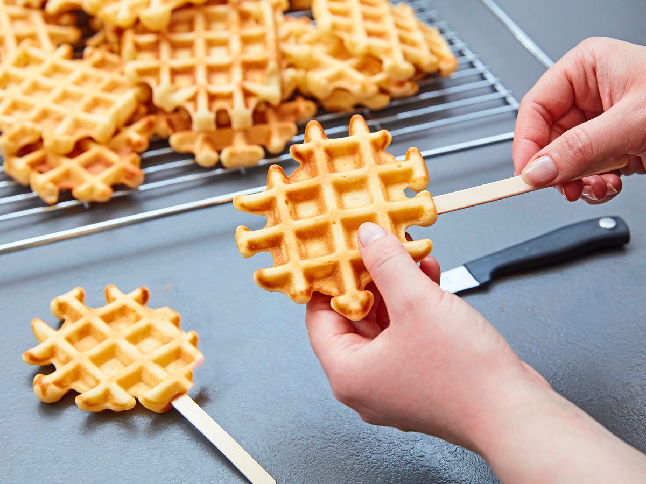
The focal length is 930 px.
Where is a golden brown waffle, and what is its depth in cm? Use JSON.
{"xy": [334, 215], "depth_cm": 44.4}
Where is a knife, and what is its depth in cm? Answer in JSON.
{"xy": [539, 252], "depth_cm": 54.0}
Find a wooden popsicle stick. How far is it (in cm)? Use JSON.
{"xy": [508, 187], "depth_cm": 45.3}
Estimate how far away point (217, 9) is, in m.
0.63
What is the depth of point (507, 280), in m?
0.54
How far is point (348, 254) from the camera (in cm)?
43.6
